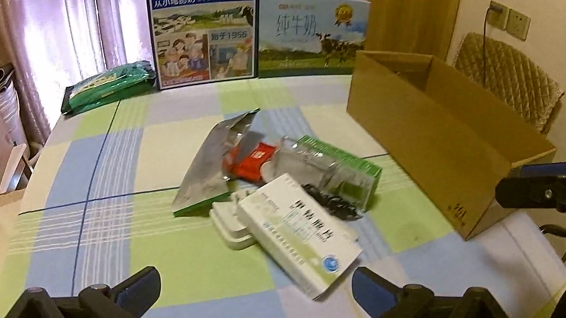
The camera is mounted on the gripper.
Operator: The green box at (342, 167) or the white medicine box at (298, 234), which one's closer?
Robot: I'd say the white medicine box.
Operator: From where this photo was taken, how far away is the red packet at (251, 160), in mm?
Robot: About 396 mm from the camera.
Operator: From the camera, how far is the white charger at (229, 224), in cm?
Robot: Roughly 30.8 cm.
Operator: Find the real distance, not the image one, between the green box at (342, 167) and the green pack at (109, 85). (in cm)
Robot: 49.5 cm
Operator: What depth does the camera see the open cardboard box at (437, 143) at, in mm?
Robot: I'd say 334 mm.
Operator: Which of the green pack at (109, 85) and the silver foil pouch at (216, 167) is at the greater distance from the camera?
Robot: That would be the green pack.
